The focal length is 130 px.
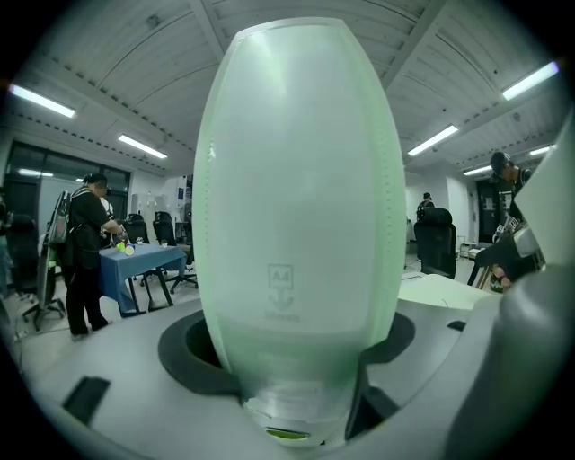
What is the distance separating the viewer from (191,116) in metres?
1.671

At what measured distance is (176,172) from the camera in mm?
3485

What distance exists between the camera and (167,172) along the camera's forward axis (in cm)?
338.9

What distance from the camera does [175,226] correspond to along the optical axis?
4.001 m

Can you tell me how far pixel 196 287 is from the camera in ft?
5.701
